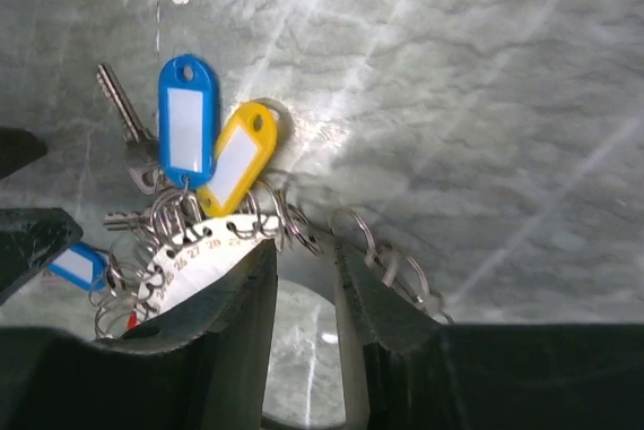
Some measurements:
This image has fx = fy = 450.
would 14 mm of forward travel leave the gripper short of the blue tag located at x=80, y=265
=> yes
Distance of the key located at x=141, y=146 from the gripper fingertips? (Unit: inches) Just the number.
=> 3.2
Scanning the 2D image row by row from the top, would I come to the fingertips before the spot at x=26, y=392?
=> yes
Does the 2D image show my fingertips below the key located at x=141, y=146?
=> yes
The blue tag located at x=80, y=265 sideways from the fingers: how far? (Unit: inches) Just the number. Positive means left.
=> 4.3
